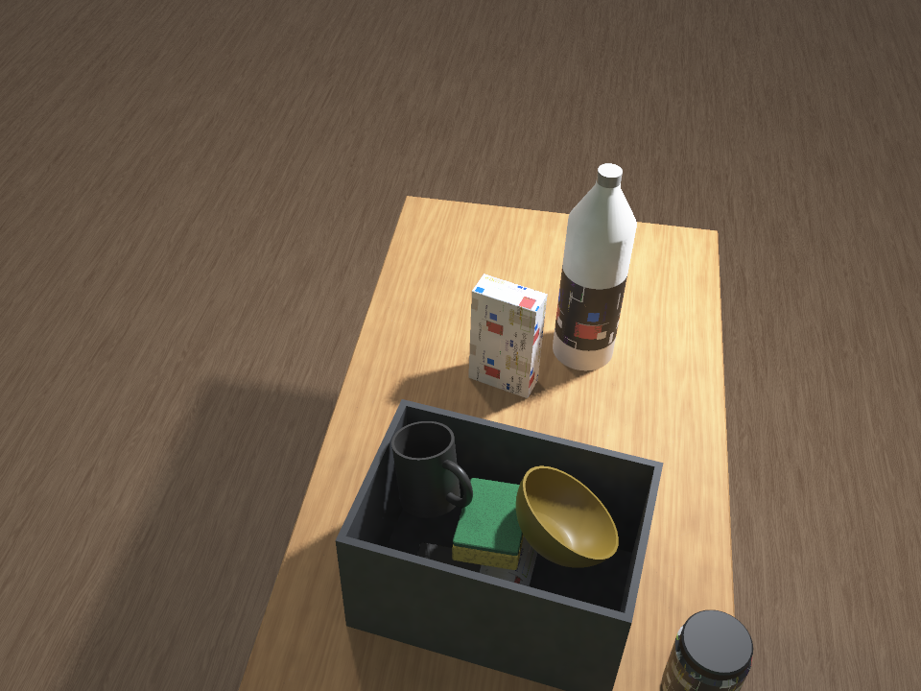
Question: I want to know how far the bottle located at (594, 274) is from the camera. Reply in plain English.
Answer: Depth: 4.1 feet.

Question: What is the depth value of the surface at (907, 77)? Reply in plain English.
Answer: That's 11.5 feet.

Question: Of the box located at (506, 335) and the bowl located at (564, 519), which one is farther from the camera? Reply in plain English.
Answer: The box, it's more distant.

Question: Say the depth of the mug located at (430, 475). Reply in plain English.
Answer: 3.4 feet from the camera.

